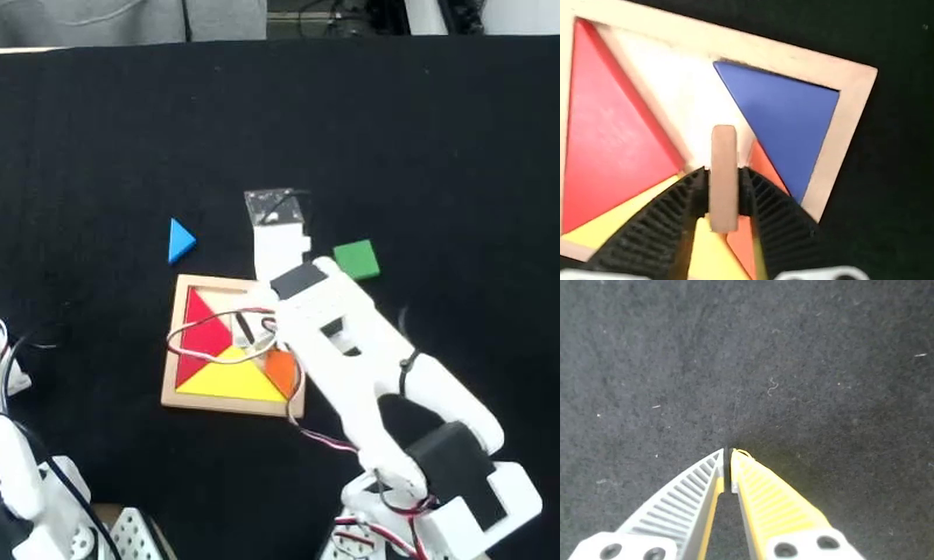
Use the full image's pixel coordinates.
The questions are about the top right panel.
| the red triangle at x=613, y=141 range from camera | 13.7 cm. |
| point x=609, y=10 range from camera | 12.1 cm. |
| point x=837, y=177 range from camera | 13.8 cm. |
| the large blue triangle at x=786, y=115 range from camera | 12.6 cm. |
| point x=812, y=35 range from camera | 12.2 cm. |
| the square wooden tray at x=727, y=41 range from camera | 12.2 cm. |
